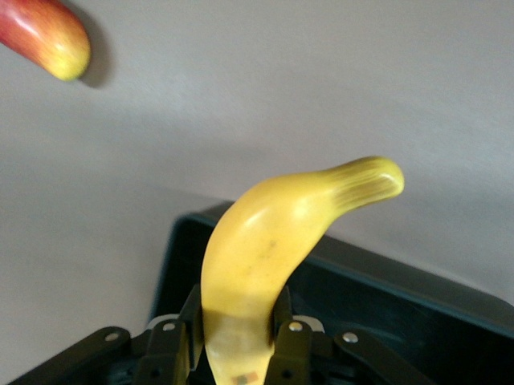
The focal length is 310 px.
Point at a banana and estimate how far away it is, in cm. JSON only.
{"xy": [263, 237], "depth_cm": 12.0}
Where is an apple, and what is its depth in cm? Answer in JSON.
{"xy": [42, 30], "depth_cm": 27.2}
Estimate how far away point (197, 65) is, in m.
0.304
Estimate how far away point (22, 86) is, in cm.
34.0
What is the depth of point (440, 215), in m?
0.293
